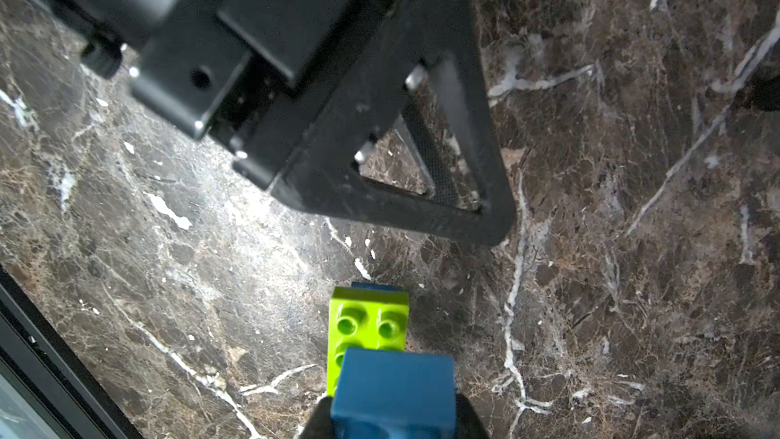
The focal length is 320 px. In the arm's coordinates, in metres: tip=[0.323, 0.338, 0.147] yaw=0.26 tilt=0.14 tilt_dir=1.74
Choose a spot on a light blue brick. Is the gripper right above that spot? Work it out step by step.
Light blue brick: at (393, 404)
Spot straight below the gripper: (389, 411)
Gap right in the image ~ 0.000 m
Gap up in the image ~ 0.013 m
Image right, in the arm's axes = (cos(yaw), sin(yaw)) = (cos(0.26), sin(0.26)) = (0.966, 0.257)
Image up, in the arm's axes = (-sin(yaw), cos(yaw)) = (-0.257, 0.966)
Move = gap right * image right + gap up * image up = 0.000 * (0.966, 0.257) + 0.013 * (-0.257, 0.966) = (-0.003, 0.013) m
Target = tip + move = (0.323, 0.338) + (-0.003, 0.013) = (0.320, 0.351) m
Length of the move = sqrt((-0.003)**2 + 0.013**2) = 0.013 m
Lined up (within 0.02 m)? 0.013 < 0.02, so yes
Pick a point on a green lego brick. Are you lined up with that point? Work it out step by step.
Green lego brick: at (368, 313)
Spot straight below the gripper: (389, 411)
Gap right in the image ~ -0.009 m
Gap up in the image ~ 0.010 m
Image right, in the arm's axes = (cos(yaw), sin(yaw)) = (cos(0.26), sin(0.26)) = (0.966, 0.257)
Image up, in the arm's axes = (-sin(yaw), cos(yaw)) = (-0.257, 0.966)
Move = gap right * image right + gap up * image up = -0.009 * (0.966, 0.257) + 0.010 * (-0.257, 0.966) = (-0.011, 0.007) m
Target = tip + move = (0.323, 0.338) + (-0.011, 0.007) = (0.312, 0.345) m
Length of the move = sqrt((-0.011)**2 + 0.007**2) = 0.013 m
Lined up (within 0.02 m)? 0.013 < 0.02, so yes
